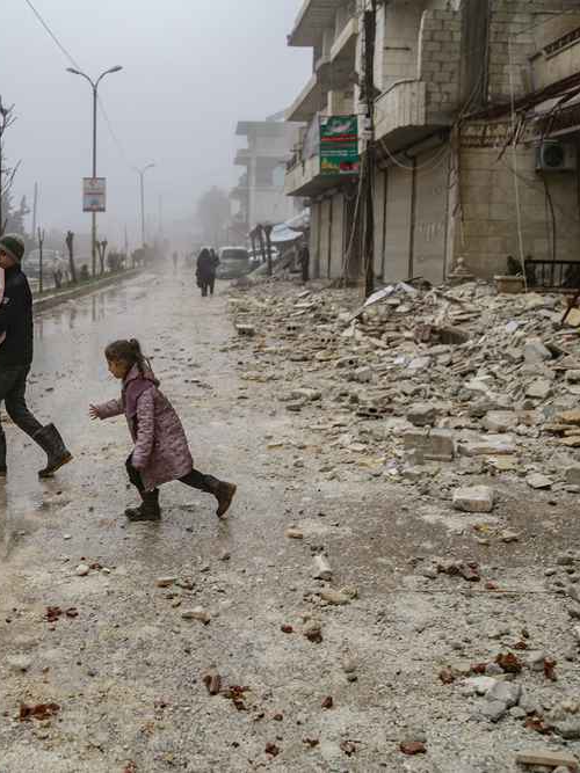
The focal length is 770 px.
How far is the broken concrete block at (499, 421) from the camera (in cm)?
668.0
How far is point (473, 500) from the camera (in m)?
4.785
